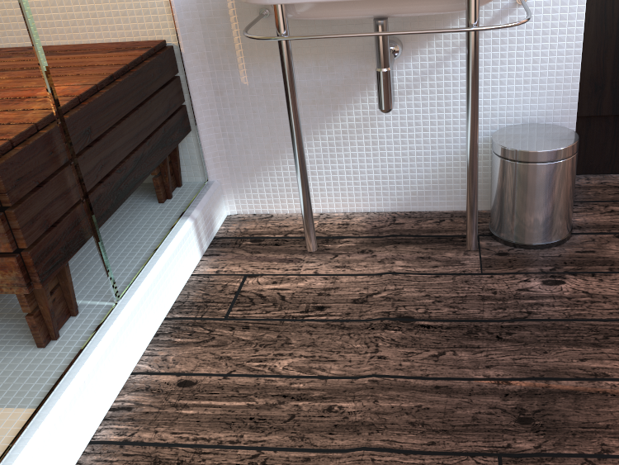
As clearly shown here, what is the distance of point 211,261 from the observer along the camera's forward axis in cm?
200

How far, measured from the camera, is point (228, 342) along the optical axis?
1651mm

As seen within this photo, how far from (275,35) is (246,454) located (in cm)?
112

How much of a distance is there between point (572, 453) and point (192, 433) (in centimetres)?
69

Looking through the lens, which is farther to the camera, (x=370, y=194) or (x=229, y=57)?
(x=370, y=194)

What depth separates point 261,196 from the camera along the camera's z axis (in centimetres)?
222

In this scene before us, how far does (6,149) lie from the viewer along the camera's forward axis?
3.95ft

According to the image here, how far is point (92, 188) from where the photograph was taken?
1483 mm

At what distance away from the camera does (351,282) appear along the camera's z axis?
1829mm

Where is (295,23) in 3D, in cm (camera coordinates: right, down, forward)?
(-4, -55, 193)

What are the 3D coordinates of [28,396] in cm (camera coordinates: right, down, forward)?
(-47, 28, 126)

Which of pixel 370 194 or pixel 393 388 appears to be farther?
pixel 370 194

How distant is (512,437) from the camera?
1.30 metres

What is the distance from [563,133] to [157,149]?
102cm

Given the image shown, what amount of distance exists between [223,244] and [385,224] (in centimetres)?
47

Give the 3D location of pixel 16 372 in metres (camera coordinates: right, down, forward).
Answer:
(-0.48, 0.23, 1.22)

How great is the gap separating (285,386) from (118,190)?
1.81 ft

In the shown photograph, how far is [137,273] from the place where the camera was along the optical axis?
1.68 metres

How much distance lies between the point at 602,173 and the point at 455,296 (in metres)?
0.86

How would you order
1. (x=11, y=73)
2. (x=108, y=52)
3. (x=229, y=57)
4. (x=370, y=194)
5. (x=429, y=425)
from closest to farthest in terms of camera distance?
(x=11, y=73), (x=429, y=425), (x=108, y=52), (x=229, y=57), (x=370, y=194)

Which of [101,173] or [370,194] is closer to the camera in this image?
[101,173]

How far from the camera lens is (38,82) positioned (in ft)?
4.27

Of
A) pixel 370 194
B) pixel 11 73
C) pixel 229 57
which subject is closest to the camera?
pixel 11 73
